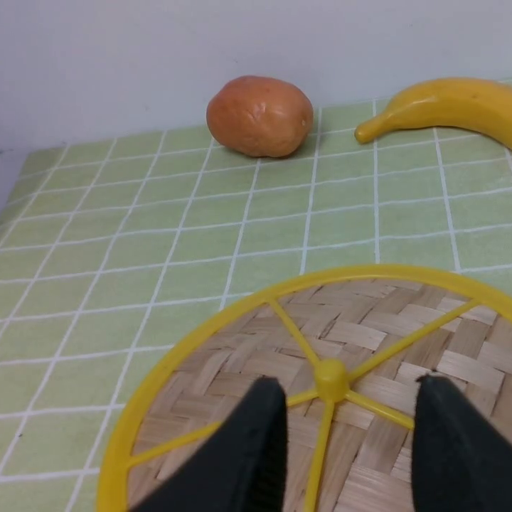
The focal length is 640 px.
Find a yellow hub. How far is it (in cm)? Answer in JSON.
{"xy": [331, 375], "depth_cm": 27.8}
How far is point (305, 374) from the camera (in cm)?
29.6
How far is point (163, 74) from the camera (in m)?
0.510
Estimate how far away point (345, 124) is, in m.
0.495
